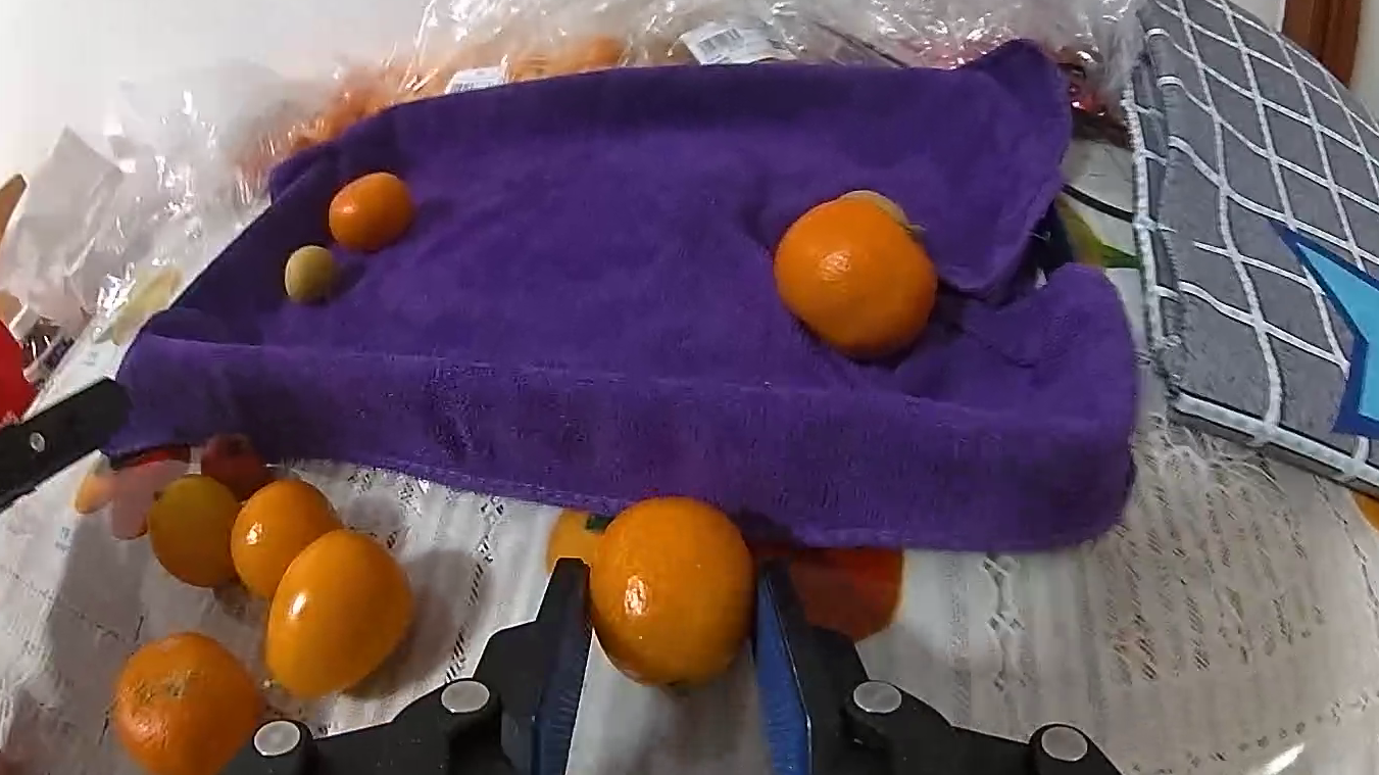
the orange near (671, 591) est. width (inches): 1.1
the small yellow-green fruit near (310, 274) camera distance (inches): 9.0
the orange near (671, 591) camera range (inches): 4.0
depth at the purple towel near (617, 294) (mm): 204
